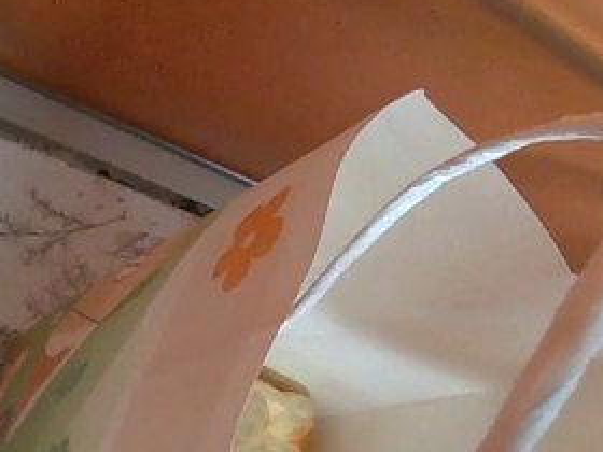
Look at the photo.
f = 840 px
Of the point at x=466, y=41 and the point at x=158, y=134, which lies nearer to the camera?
the point at x=466, y=41
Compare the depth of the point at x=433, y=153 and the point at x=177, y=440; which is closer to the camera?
the point at x=177, y=440
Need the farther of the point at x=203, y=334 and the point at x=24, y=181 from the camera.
the point at x=24, y=181
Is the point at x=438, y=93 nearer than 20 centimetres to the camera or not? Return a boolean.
false
